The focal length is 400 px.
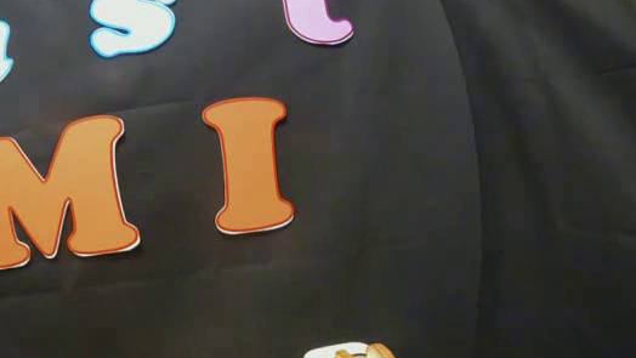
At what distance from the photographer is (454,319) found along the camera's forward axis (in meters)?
0.894

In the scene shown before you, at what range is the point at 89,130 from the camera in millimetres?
664

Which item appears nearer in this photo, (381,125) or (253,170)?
(253,170)

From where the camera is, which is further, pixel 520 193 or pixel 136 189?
pixel 520 193

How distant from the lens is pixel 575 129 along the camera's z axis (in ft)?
2.323

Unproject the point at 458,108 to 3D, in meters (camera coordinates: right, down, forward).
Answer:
(0.357, -0.217, 0.946)

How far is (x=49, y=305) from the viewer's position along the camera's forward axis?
0.613 m

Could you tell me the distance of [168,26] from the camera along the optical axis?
28.79 inches

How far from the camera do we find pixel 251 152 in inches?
30.05

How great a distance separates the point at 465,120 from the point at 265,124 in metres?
0.512

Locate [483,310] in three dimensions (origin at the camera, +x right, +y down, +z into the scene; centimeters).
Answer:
(44.0, 35.2, 89.3)

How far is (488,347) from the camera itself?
85.3 cm

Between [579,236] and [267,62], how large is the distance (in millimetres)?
762

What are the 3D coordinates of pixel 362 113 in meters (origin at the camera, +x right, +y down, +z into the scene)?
(0.099, -0.166, 0.850)

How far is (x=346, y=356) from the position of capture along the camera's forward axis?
1.527 feet

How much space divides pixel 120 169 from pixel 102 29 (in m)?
0.360

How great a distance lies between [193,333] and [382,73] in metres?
0.772

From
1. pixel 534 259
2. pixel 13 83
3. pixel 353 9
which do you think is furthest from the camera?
pixel 353 9

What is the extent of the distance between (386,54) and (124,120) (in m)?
0.603

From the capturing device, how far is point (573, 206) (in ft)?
2.327

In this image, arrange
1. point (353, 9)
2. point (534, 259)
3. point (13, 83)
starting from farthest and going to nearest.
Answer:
point (353, 9) → point (534, 259) → point (13, 83)

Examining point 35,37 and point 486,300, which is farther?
point 486,300

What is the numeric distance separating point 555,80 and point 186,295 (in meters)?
0.961
